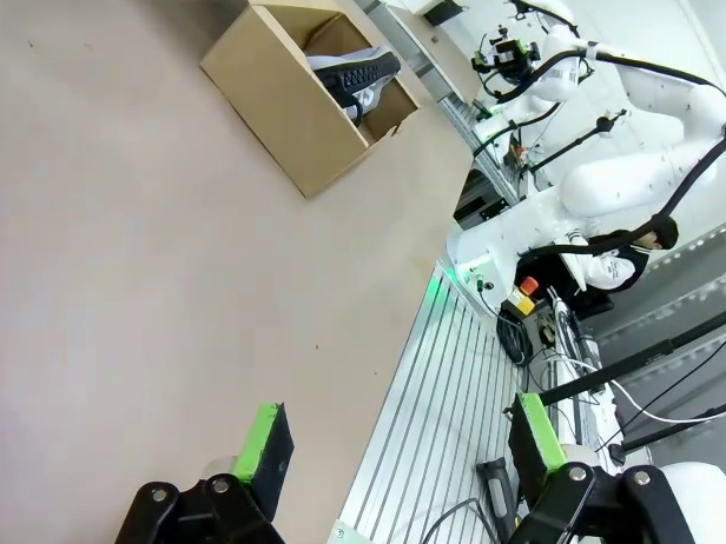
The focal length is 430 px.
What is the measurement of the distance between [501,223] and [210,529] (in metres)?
0.888

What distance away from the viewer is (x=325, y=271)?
0.393 meters

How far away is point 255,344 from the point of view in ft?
0.978

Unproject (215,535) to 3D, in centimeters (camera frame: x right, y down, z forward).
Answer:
(-3.8, 6.6, 8.9)

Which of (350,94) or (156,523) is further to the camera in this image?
(350,94)

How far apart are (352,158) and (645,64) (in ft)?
2.433

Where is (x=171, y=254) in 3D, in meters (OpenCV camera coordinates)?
(-0.132, -0.012, 0.275)

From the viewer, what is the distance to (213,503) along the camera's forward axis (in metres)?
0.088

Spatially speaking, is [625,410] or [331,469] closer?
[331,469]

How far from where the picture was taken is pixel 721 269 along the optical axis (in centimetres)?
264.5

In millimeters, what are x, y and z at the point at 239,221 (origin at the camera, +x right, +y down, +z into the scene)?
(-101, -41, 338)

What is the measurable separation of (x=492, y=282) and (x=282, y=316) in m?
0.701

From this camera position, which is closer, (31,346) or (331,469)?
(31,346)

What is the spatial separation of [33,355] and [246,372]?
0.145 meters

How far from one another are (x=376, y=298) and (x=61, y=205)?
0.996ft

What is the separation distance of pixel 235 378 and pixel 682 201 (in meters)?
3.988

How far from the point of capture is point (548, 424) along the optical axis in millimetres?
111

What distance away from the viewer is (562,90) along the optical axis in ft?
2.921

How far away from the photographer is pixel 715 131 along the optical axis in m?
0.578

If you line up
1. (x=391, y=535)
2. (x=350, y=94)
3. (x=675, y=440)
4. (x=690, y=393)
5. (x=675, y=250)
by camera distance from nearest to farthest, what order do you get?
(x=350, y=94) < (x=391, y=535) < (x=675, y=440) < (x=690, y=393) < (x=675, y=250)

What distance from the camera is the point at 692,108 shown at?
607 millimetres

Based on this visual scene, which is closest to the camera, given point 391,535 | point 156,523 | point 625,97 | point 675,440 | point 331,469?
point 156,523

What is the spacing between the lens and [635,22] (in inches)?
92.00
